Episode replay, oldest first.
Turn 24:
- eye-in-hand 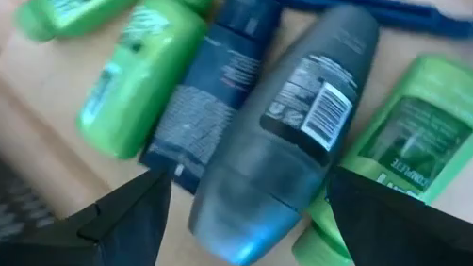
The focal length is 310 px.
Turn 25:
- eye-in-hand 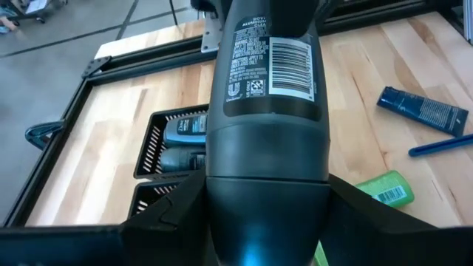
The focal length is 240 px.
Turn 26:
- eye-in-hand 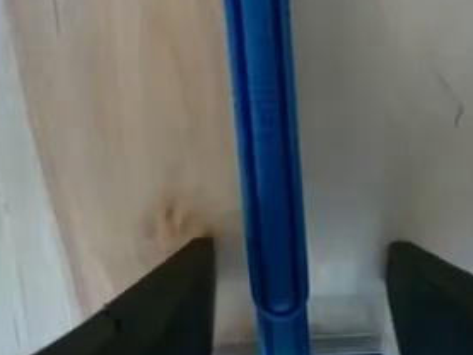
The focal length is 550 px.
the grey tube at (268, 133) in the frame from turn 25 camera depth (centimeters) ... 7
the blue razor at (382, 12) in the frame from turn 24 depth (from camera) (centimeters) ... 13
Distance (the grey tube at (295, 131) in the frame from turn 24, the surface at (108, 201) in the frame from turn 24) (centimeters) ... 7
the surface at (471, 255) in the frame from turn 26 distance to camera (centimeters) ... 11
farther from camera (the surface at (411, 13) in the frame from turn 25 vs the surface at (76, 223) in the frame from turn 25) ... surface at (411, 13) in the frame from turn 25
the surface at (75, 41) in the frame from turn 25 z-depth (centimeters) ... 312
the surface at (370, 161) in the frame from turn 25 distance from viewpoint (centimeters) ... 30
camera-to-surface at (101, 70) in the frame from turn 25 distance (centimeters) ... 61
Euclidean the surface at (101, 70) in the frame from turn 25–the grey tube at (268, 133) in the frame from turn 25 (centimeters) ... 67
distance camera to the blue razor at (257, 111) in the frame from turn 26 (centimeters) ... 9
